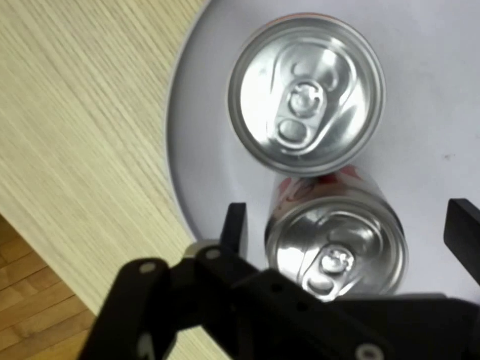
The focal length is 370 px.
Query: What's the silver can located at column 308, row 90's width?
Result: 5.1 centimetres.
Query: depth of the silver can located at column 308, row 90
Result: 12.5 centimetres.
